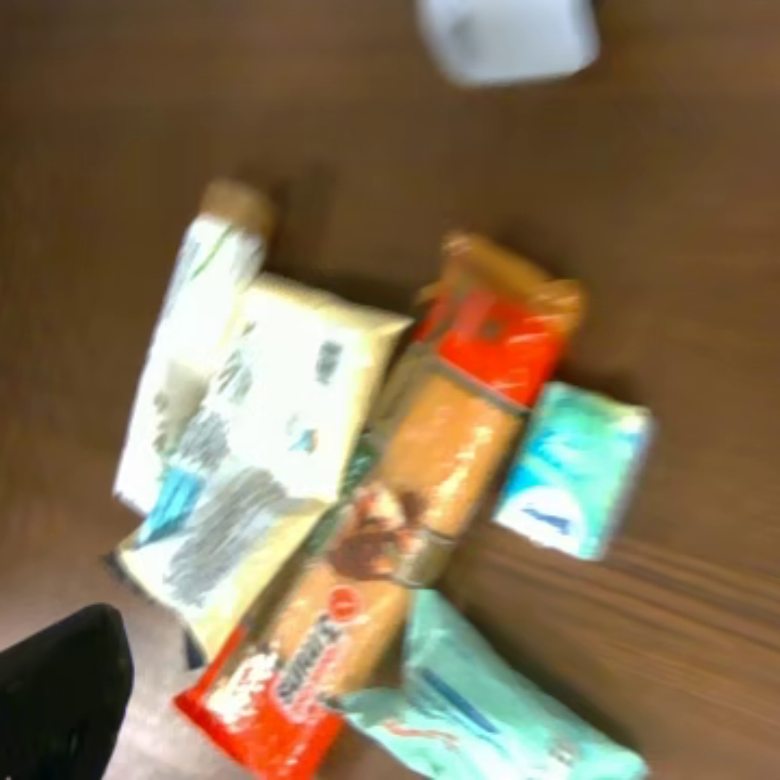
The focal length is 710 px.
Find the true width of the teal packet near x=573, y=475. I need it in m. 0.056 meters.
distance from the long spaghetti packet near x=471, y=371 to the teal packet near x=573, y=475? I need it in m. 0.073 meters.
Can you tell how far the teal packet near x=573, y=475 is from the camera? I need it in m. 0.333 meters.
